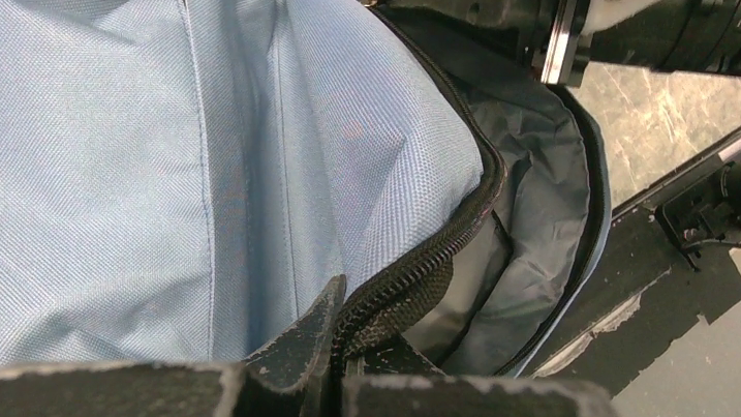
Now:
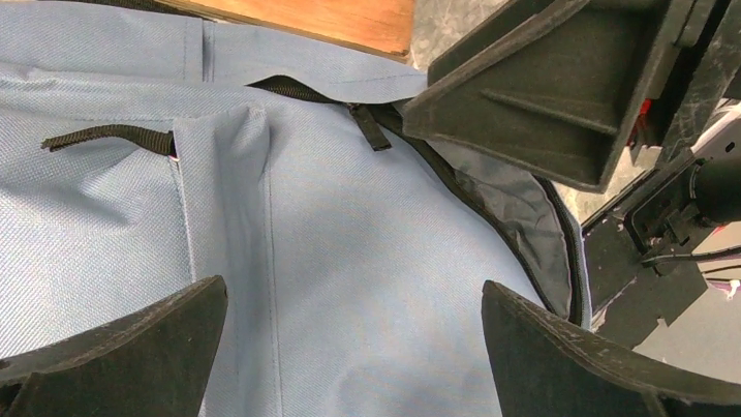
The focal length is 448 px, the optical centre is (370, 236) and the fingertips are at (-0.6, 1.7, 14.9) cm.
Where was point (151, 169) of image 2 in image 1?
[159, 6]
